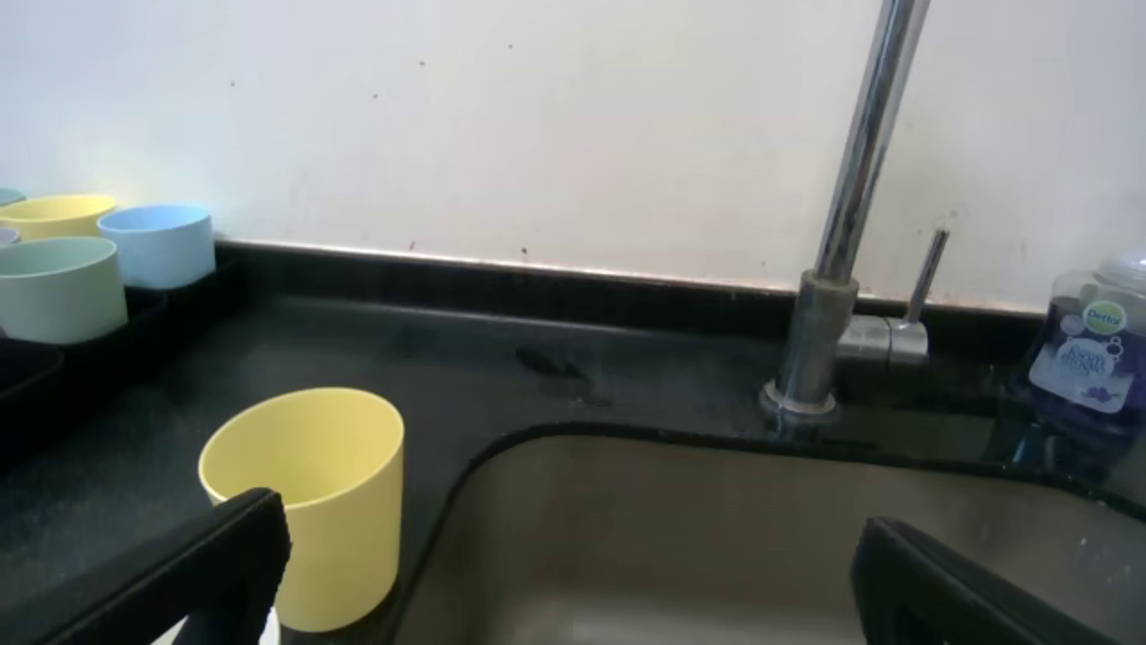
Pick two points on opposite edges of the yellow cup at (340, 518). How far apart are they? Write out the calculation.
Actual size ≈ 10.2 cm
Opposite edges: (272, 399), (384, 595)
Size in the image = √((384 − 272)² + (595 − 399)²) = 226 px
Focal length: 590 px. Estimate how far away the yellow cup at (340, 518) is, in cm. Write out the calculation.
Depth = focal length × actual size / size in the image = 590 × 10.2 / 226 = 26.6 cm
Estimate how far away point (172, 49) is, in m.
0.469
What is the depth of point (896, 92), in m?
0.333
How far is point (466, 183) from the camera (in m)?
0.491
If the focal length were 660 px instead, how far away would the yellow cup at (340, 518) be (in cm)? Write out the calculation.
Depth = focal length × actual size / size in the image = 660 × 10.2 / 226 = 29.8 cm
